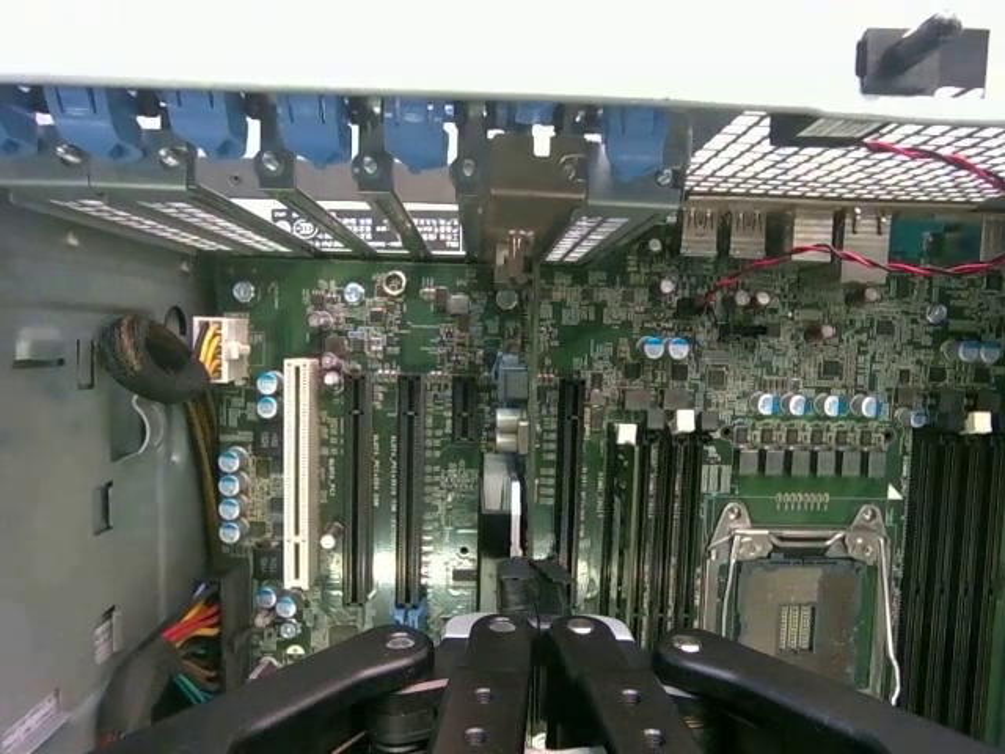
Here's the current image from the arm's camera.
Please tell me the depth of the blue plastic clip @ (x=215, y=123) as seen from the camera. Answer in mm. Roughly 114 mm.
